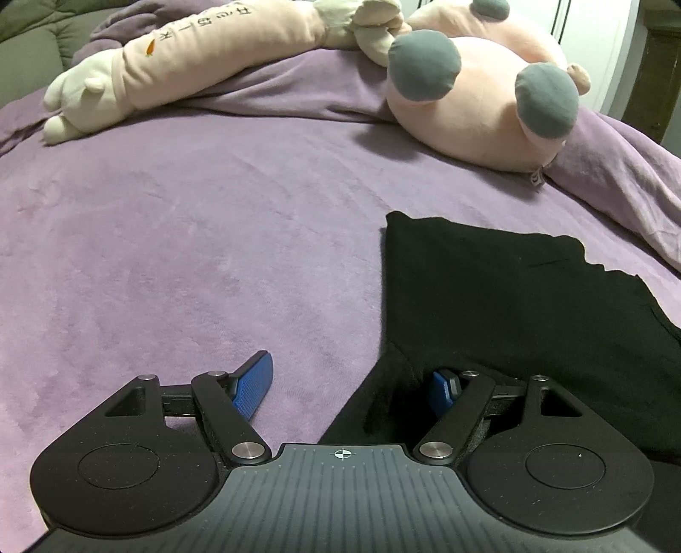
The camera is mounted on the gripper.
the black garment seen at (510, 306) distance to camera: 17.9 cm
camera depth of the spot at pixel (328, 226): 25.1 cm
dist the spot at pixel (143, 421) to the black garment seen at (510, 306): 19.7 cm
